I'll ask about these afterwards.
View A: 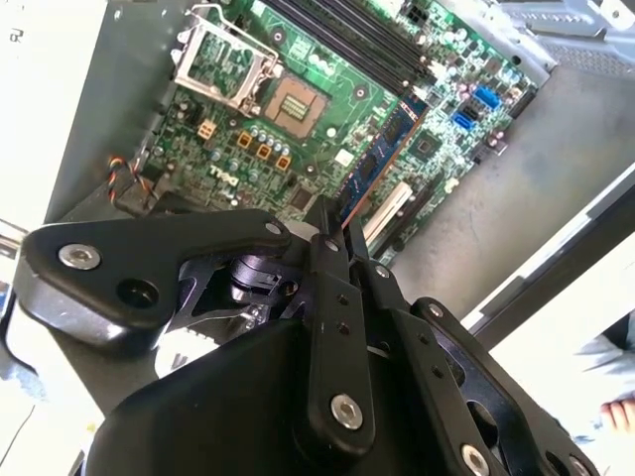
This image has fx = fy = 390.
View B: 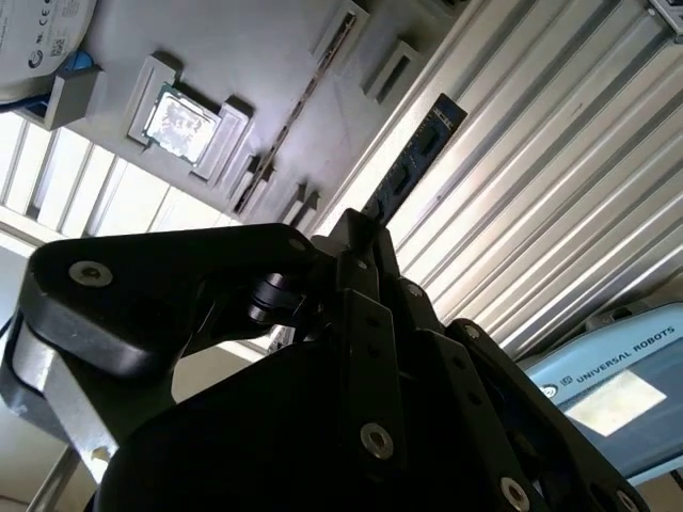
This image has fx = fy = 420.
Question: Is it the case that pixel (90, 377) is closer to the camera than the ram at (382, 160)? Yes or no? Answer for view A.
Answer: yes

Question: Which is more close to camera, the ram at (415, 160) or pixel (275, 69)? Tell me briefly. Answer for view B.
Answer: The ram at (415, 160).

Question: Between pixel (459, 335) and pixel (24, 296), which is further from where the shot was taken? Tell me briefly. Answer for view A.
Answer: I think pixel (459, 335).

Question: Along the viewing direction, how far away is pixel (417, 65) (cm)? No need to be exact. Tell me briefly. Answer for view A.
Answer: I'd estimate 29 centimeters.

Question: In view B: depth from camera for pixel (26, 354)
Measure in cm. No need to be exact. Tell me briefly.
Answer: That's 7 centimeters.

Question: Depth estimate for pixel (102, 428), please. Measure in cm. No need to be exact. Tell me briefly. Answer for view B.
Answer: About 6 centimeters.

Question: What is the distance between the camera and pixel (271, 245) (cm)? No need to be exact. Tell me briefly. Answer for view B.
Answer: Maybe 10 centimeters.

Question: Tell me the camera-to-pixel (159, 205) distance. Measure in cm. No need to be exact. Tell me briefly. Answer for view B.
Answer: Close to 30 centimeters.

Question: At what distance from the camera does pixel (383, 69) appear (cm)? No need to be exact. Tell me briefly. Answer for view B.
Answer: Pixel (383, 69) sits about 23 centimeters away.

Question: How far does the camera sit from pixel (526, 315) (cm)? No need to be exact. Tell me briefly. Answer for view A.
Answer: 23 centimeters from the camera.

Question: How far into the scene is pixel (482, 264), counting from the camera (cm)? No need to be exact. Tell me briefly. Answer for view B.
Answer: Around 33 centimeters.

